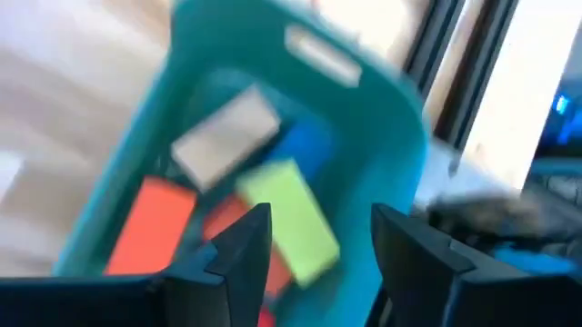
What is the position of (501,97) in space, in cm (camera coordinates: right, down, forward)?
(20.5, -6.7, 29.3)

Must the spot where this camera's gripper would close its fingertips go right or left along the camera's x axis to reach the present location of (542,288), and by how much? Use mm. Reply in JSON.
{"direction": "right", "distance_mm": 23}

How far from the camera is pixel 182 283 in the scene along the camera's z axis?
1.67 inches

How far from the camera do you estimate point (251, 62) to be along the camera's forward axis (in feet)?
0.628

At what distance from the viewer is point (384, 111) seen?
0.173 meters

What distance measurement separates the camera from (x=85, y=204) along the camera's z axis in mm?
178

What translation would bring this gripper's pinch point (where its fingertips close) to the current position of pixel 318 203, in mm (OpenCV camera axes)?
(6, 10, 109)

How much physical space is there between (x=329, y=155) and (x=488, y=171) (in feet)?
0.611

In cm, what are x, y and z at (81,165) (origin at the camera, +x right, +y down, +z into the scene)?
(-13.0, 0.1, 17.6)

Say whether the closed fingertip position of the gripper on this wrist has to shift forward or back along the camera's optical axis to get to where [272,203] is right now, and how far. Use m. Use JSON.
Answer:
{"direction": "forward", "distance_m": 0.070}

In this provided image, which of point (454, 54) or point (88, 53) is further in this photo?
point (454, 54)

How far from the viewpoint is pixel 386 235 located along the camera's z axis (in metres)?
0.090

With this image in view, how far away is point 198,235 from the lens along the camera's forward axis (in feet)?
0.633

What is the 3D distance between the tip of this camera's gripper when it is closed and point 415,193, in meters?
0.080

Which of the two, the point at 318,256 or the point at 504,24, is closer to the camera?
the point at 318,256

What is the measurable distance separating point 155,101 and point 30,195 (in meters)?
0.096

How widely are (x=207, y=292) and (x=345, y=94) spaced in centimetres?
15.3

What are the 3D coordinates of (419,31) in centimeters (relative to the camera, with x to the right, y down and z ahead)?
(10.6, -11.5, 25.3)

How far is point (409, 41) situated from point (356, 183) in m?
0.140

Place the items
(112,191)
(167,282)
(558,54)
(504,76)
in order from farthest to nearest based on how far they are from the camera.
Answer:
(558,54) > (504,76) > (112,191) > (167,282)

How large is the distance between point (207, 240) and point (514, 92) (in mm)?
325

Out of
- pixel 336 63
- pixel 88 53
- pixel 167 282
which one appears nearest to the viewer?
pixel 167 282

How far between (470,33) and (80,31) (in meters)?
0.309

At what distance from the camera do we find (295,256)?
184 millimetres

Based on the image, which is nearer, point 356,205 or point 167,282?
point 167,282

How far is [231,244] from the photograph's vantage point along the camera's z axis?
0.073 m

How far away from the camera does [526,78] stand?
30.6cm
